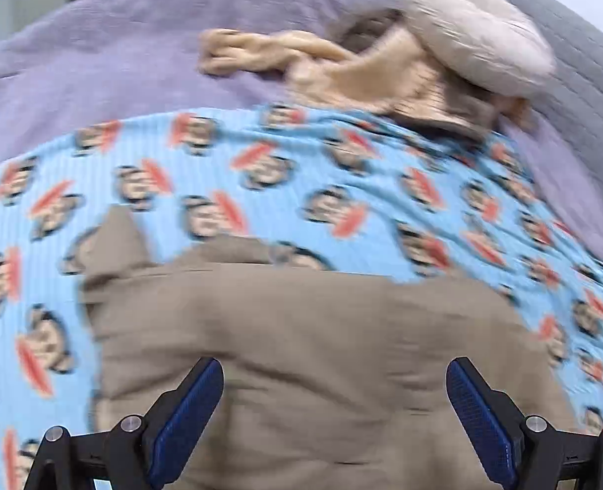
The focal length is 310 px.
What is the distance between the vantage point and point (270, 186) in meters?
0.38

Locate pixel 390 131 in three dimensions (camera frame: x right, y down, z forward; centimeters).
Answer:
(13.6, -18.4, 45.0)

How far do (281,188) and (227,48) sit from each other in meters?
0.36

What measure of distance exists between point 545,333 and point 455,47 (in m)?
0.50

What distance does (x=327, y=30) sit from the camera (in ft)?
2.00

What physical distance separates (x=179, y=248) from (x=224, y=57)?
41.4cm

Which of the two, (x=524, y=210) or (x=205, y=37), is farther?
(x=205, y=37)

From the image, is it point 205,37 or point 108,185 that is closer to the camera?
point 108,185

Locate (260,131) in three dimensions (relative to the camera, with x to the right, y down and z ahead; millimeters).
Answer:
(-62, -163, 418)

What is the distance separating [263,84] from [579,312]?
66.2 cm

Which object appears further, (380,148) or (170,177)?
(380,148)

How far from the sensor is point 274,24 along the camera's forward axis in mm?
574

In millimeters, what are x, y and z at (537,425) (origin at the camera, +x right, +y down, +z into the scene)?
(65, 49, 54)

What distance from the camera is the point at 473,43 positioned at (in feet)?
1.28

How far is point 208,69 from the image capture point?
0.51 m

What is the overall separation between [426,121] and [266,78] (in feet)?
1.01

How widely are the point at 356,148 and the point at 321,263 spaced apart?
0.18m

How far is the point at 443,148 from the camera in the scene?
18.81 inches

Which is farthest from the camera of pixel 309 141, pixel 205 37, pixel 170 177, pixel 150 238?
pixel 205 37

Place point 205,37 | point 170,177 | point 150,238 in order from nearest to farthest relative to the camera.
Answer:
point 150,238
point 170,177
point 205,37

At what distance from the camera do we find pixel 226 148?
400 mm

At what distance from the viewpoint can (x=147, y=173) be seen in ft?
1.16

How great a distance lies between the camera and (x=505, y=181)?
442 mm
